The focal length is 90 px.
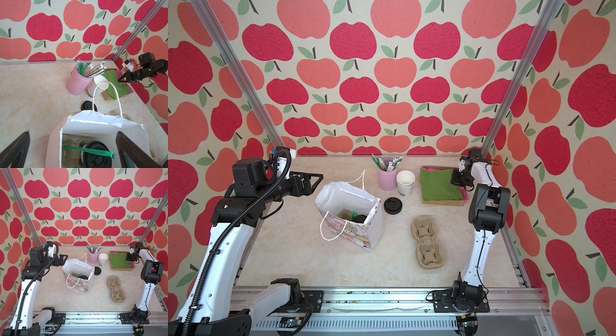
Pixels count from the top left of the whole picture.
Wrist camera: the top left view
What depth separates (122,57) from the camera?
3.125 ft

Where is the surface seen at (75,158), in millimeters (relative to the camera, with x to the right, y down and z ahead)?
(-33, 257, 353)

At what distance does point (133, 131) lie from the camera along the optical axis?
0.285 m

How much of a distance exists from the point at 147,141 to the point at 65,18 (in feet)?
1.835

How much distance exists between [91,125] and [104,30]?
0.612 metres

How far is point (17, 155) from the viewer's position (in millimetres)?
70

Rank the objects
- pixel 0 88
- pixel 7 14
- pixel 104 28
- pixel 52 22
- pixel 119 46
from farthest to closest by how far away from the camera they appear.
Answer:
1. pixel 119 46
2. pixel 104 28
3. pixel 52 22
4. pixel 0 88
5. pixel 7 14

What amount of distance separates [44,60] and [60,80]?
0.186 meters

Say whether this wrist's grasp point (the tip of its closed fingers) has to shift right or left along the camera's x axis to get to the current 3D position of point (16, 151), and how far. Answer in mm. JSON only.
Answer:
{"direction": "left", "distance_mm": 40}

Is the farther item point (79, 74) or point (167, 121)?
point (167, 121)

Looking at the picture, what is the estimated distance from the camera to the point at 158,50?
2.395ft

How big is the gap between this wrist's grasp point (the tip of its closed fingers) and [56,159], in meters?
0.121

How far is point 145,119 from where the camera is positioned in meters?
0.697

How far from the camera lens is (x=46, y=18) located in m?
0.430

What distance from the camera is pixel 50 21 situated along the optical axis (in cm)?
44.9

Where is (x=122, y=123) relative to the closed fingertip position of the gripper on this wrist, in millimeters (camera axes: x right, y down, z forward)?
(117, 53, 184)

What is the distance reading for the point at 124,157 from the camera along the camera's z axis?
3.43 inches

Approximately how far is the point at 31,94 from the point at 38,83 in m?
0.072

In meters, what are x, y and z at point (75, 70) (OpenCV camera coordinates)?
(-0.041, -0.060, 0.438)

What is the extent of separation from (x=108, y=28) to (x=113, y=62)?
33.7 centimetres

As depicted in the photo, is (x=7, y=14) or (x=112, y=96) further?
(x=112, y=96)

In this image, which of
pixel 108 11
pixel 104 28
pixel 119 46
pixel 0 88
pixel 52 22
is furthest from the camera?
pixel 119 46

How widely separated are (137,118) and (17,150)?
0.731 metres

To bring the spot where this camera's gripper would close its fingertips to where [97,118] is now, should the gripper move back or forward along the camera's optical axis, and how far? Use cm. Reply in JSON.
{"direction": "forward", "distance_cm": 15.3}

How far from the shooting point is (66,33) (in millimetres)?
541

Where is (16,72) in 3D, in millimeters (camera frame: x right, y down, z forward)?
(-360, -57, 460)

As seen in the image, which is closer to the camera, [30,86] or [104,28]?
[30,86]
